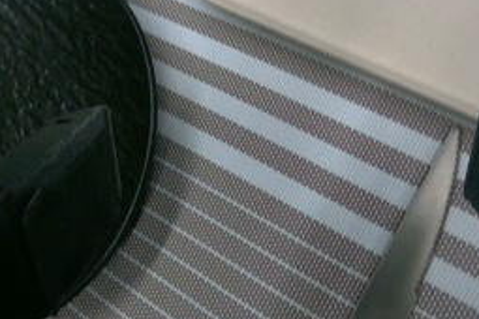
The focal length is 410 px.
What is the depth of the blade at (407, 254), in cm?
17.0
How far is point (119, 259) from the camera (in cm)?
20.5
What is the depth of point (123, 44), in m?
0.200
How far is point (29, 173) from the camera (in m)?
0.069
